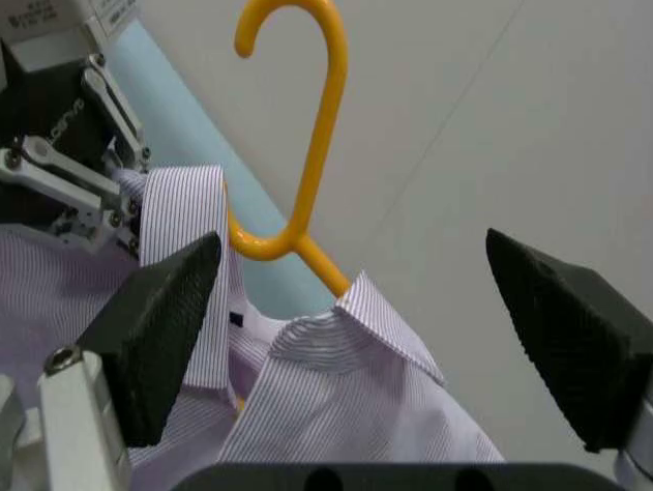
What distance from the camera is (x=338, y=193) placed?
0.624m

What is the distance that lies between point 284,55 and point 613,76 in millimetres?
523

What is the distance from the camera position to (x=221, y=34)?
706 millimetres

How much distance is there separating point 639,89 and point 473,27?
224 mm

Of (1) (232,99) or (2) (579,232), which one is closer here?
(2) (579,232)

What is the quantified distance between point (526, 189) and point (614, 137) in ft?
0.375

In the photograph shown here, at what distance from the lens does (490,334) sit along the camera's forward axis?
1.714 feet

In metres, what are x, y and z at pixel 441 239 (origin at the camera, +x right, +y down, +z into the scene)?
(0.189, -0.007, 0.552)

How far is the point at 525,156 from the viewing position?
498 mm

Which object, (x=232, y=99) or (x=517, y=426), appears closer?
(x=517, y=426)

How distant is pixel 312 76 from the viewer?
0.632 m

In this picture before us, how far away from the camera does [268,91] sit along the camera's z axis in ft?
2.198

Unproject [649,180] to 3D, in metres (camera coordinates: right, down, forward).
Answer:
(0.426, -0.064, 0.440)

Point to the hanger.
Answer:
(316,154)

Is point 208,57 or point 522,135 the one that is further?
point 208,57

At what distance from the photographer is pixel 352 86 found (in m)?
0.599

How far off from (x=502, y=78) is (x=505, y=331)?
0.290 metres

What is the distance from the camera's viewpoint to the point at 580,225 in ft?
1.549
